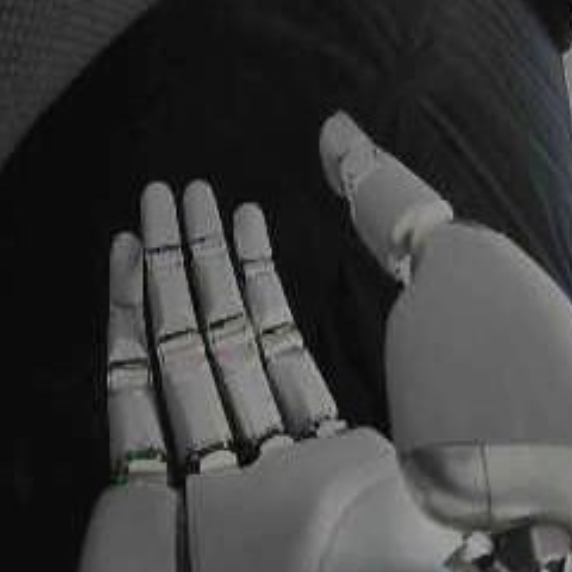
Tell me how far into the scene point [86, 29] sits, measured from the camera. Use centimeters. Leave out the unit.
20

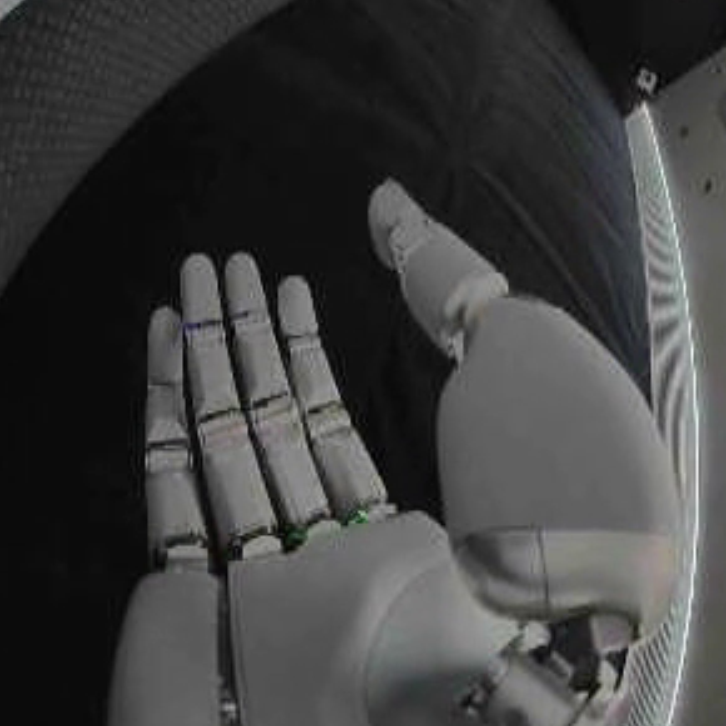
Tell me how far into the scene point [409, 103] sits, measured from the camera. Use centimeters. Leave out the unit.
79

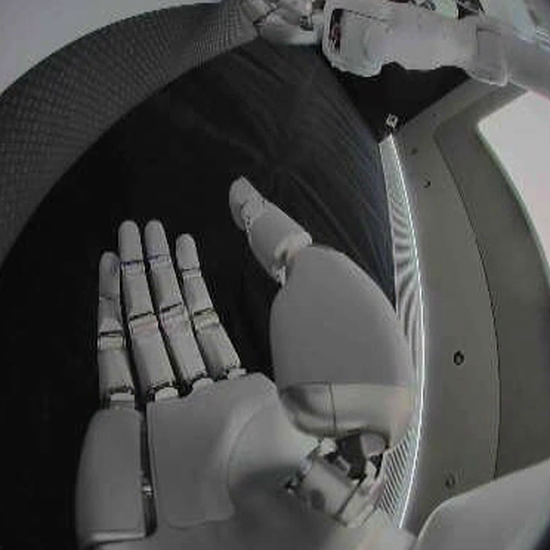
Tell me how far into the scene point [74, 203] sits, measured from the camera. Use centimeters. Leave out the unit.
34

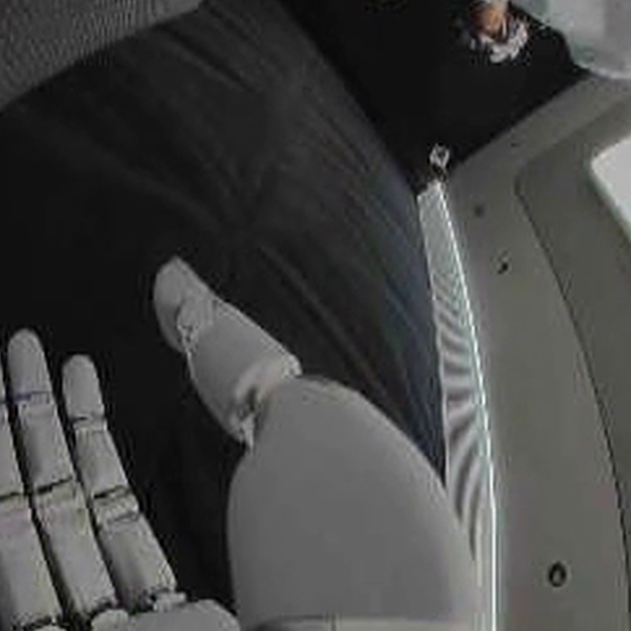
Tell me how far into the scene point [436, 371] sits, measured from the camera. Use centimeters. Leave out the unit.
196

